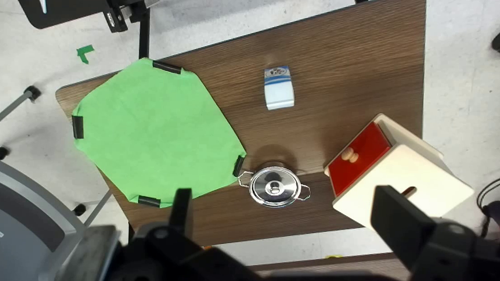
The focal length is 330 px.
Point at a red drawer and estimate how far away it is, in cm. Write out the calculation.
Location: (367, 148)
Edge pixels: (331, 181), (382, 133)
Apparent size = sqrt((382 - 331)^2 + (181 - 133)^2) = 70 px
Actual size: about 11.8 cm
Depth = focal length * actual size / apparent size = 330 * 11.8 / 70 = 55.6 cm
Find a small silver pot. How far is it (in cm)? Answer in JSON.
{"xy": [275, 186], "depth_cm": 66.6}
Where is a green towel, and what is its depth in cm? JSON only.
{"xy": [160, 142], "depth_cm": 65.2}
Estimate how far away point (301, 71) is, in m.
0.542
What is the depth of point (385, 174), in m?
0.501
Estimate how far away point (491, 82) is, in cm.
107.7
